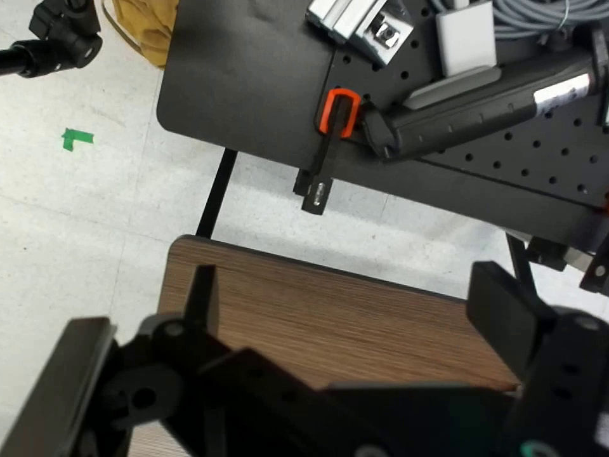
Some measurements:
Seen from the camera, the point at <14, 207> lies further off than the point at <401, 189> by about 79.7 cm.
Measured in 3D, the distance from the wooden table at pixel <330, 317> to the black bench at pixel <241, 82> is 24.6 cm.
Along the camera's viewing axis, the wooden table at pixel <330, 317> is 47.9 cm out.
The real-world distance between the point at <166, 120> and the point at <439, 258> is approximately 102.5 cm.
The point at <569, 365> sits 9.7 cm from the camera.
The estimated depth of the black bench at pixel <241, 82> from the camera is 42.3 cm.
